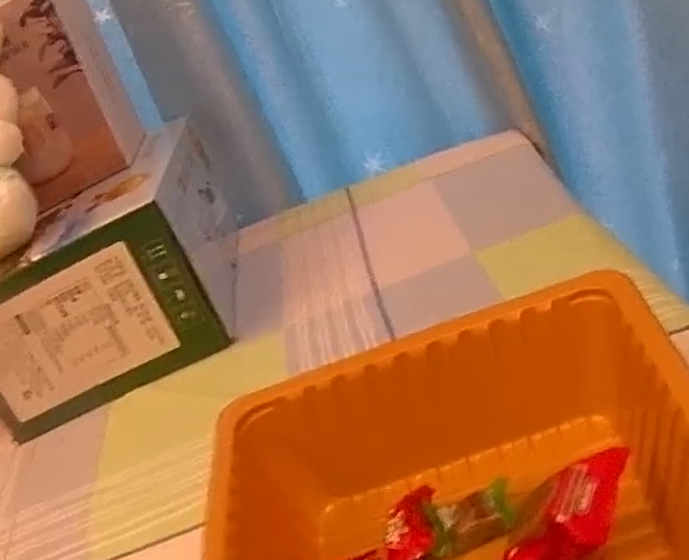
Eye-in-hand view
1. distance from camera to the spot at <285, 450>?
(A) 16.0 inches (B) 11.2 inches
(A)
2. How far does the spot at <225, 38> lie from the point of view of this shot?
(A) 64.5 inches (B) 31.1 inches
(B)
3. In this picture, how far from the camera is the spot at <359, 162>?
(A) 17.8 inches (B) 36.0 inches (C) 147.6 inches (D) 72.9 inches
(B)
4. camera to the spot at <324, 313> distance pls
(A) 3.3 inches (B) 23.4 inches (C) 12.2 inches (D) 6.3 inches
(B)
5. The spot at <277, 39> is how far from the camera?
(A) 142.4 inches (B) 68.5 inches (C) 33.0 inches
(C)
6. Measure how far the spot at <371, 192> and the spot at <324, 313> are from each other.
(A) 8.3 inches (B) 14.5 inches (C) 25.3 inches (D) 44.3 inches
(A)
